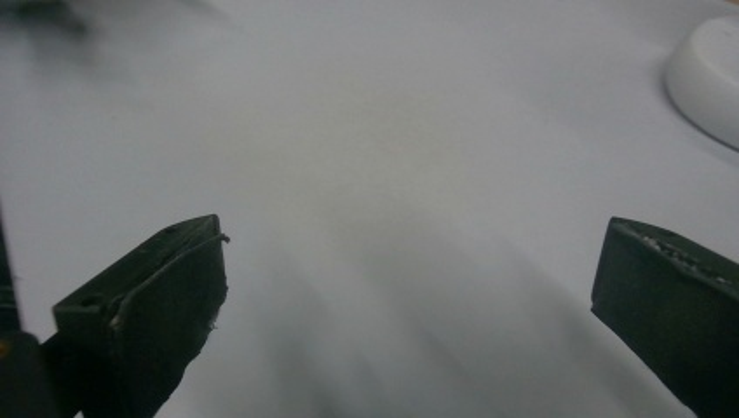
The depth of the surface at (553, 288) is 15.3 centimeters.
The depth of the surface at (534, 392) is 12.9 centimeters.
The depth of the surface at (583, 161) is 19.7 centimeters.
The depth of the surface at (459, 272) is 15.8 centimeters.
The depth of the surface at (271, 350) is 13.9 centimeters.
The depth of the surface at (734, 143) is 19.5 centimeters.
